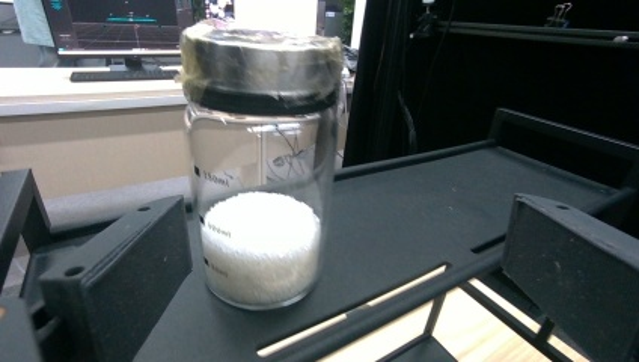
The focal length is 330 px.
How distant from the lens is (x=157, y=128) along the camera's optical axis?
1.402 meters

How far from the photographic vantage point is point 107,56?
158.2cm

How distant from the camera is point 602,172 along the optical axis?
2.866ft

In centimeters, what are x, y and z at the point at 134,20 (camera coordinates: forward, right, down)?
(157.3, -89.5, -78.1)

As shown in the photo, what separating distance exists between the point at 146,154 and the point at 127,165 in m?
0.090

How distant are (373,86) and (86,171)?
122.6 centimetres

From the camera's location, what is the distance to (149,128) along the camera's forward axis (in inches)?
54.52

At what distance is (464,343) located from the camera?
1.659 ft

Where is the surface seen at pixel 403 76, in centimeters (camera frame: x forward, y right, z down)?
(131.3, 33.5, -42.4)

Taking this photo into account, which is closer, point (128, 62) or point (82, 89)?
point (82, 89)

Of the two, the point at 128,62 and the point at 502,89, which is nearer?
the point at 502,89

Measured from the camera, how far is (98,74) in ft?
4.922

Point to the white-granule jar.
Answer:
(259, 196)

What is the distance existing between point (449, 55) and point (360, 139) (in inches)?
18.96

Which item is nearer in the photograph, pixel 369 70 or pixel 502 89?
pixel 502 89

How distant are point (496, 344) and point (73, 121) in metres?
1.484

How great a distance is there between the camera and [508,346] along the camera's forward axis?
19.92 inches

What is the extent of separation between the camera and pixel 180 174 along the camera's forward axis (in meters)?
1.552
